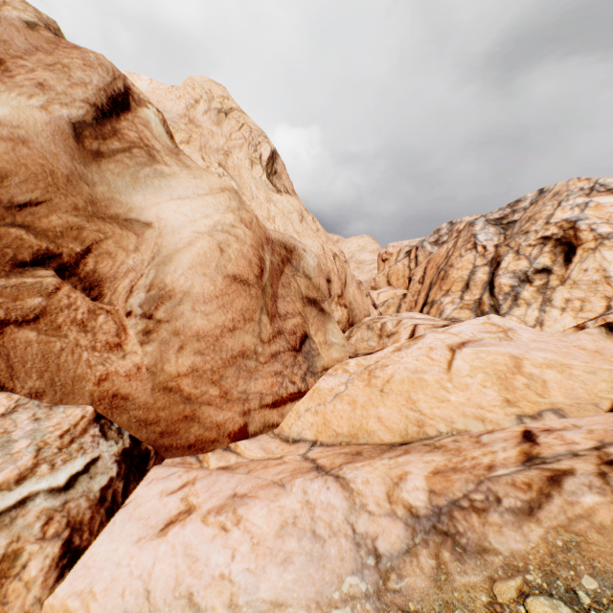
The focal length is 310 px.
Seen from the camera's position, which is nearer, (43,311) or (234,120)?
(43,311)

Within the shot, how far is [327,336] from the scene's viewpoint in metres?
11.1

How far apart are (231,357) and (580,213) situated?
20.5 metres

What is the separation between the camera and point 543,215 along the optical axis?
18.7 metres

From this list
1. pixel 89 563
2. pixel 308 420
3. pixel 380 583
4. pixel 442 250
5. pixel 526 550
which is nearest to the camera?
pixel 526 550

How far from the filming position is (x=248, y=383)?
26.6ft

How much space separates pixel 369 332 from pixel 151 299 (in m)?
8.28

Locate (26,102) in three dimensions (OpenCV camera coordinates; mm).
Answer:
(-6009, -4366, 6574)

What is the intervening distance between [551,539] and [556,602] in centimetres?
58

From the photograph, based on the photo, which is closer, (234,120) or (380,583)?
(380,583)

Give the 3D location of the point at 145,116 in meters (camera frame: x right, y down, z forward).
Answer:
(-4.38, -5.16, 8.32)

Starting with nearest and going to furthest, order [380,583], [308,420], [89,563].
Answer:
1. [380,583]
2. [89,563]
3. [308,420]

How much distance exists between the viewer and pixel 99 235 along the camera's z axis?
6816mm

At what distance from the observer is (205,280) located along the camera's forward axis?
7.34 metres

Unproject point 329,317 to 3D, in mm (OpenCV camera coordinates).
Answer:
(928, 435, 12117)

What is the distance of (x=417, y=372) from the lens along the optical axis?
8125 mm

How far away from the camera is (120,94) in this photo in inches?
313

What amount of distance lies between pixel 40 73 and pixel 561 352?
1377cm

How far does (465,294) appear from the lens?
20484 mm

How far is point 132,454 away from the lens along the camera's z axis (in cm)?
672

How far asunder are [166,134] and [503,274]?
18.8 metres

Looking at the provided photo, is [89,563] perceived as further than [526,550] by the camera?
Yes

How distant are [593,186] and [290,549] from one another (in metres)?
23.8
